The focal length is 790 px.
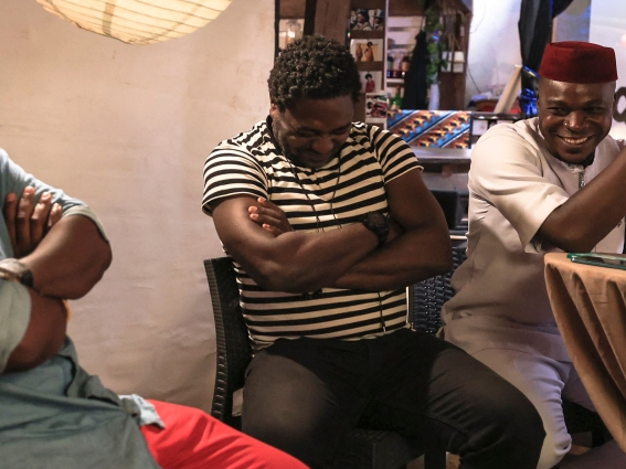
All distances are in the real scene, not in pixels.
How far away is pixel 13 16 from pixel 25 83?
0.29m

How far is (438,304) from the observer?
131 inches

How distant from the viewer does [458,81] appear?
1113cm

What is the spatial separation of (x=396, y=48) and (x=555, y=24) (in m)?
3.75

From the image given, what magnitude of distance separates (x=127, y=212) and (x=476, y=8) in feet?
29.0

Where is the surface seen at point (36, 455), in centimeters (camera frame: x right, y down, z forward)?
(-57, 45, 163)

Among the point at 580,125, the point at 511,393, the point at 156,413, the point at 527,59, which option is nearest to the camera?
the point at 156,413

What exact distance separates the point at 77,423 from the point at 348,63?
1581mm

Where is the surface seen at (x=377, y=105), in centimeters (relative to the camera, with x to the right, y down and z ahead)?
(35, -71, 433)

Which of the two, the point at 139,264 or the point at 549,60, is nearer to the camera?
the point at 549,60

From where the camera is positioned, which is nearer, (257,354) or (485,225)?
(257,354)

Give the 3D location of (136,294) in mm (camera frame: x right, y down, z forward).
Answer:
(-843, 283, 3772)

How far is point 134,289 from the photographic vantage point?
3760 millimetres

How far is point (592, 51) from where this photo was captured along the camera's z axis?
9.62ft

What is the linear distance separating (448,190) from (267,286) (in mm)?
4424

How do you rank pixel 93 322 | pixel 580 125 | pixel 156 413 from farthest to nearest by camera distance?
pixel 93 322
pixel 580 125
pixel 156 413

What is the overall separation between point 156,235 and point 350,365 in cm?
158

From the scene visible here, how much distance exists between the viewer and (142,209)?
3.75 meters

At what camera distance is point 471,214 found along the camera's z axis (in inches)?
125

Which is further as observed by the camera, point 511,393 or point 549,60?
point 549,60

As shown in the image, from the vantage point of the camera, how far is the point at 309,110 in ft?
8.70

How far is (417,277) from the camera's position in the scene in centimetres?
270

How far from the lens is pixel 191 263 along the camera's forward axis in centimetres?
397
